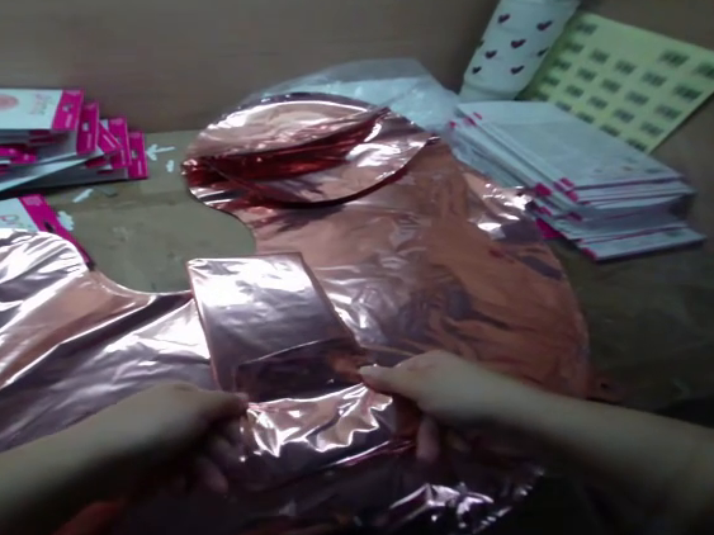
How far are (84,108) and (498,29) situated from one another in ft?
1.703

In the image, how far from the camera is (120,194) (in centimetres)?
42.7

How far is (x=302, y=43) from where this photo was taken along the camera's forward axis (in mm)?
512

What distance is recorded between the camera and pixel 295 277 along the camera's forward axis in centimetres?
35.6

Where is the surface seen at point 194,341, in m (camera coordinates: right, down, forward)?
(-0.133, 0.081, 0.314)

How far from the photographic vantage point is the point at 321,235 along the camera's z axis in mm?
428

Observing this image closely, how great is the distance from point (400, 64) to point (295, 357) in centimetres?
54.1

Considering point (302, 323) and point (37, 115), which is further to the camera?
point (37, 115)

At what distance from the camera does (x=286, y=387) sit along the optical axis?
0.950 feet

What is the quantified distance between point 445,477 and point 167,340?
0.758ft

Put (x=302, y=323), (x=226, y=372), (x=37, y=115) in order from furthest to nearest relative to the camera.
(x=37, y=115), (x=302, y=323), (x=226, y=372)

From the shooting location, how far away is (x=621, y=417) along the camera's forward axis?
0.756 ft

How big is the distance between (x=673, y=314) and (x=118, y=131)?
0.644 metres

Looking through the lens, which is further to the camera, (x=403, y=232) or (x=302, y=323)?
(x=403, y=232)

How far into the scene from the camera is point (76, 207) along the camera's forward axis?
39.8cm

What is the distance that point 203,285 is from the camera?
0.330 meters

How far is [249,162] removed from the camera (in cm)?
47.4

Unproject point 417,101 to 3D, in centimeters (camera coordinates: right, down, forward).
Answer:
(7.1, -28.0, 53.5)

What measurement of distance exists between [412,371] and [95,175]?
0.432 metres

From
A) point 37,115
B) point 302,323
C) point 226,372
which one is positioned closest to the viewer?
point 226,372

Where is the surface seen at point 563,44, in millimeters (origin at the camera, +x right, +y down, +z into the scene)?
(251, -373, 564)

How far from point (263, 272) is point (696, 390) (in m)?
0.360
